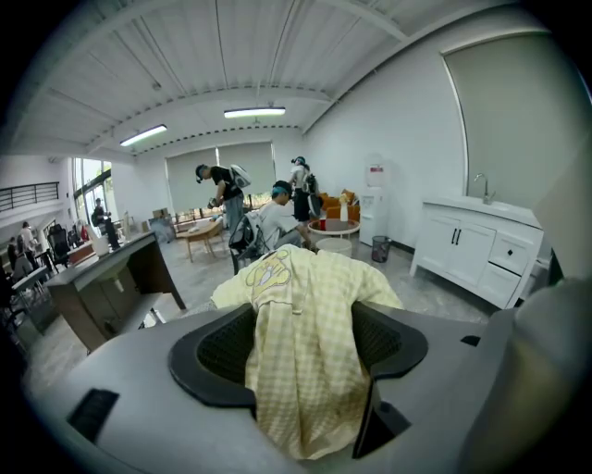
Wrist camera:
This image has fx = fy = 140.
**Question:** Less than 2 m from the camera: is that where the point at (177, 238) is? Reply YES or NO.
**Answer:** NO

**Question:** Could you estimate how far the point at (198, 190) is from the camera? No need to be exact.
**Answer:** 3.4 m

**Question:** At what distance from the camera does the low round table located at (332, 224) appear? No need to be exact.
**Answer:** 1.6 m

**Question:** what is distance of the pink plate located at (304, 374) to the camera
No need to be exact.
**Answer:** I can't answer that: there isn't a pink plate in the photo.

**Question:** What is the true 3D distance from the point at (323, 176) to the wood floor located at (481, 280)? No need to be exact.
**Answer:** This photo doesn't show any wood floor.

